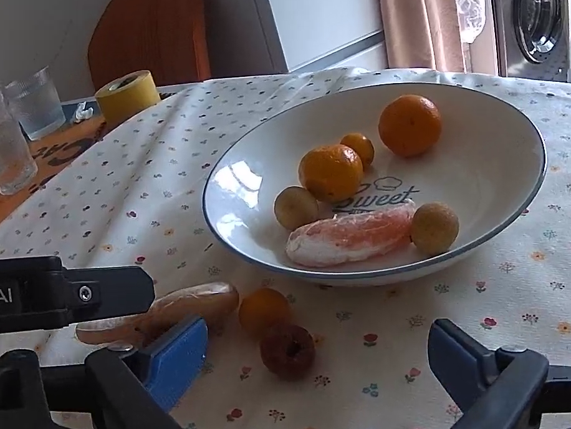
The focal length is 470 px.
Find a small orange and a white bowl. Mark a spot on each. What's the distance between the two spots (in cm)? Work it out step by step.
Small orange: at (264, 311), depth ≈ 21.7 cm
White bowl: at (503, 112), depth ≈ 28.8 cm
Offset across the image ≈ 18.7 cm
Depth offset = 28.8 − 21.7 = 7.1 cm
Straight-line distance = √(offset across the image² + depth offset²) = √(18.7² + 7.1²) = 20.0 cm
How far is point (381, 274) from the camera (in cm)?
19.2
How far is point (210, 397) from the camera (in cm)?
20.4
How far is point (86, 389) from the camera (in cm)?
7.9
